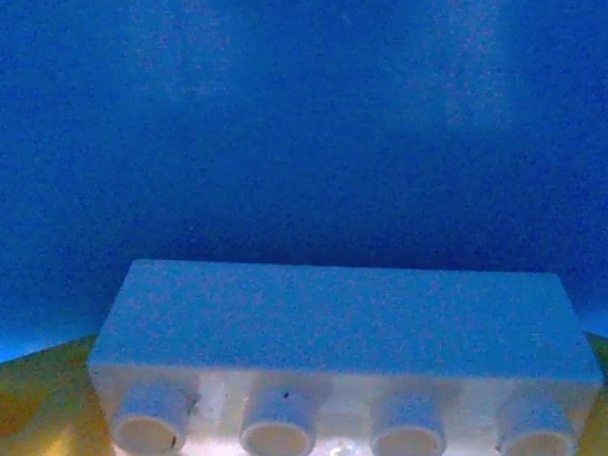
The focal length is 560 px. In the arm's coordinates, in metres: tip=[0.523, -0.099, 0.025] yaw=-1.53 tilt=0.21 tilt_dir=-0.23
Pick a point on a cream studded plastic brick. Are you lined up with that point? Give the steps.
Cream studded plastic brick: at (342, 337)
Where the gripper would land: (342, 361)
Error right in the image ≈ -0.001 m
Error up in the image ≈ 0.018 m
Image right, in the arm's axes = (cos(yaw), sin(yaw)) = (cos(-1.53), sin(-1.53)) = (0.041, -0.999)
Image up, in the arm's axes = (-sin(yaw), cos(yaw)) = (0.999, 0.041)
Move = error right · image right + error up · image up = -0.001 · (0.041, -0.999) + 0.018 · (0.999, 0.041) = (0.018, 0.002) m
Target = tip + move = (0.523, -0.099) + (0.018, 0.002) = (0.541, -0.097) m
Length of the move = √(0.018² + 0.002²) = 0.018 m
Lined up (within 0.02 m)? 0.018 < 0.02, so yes
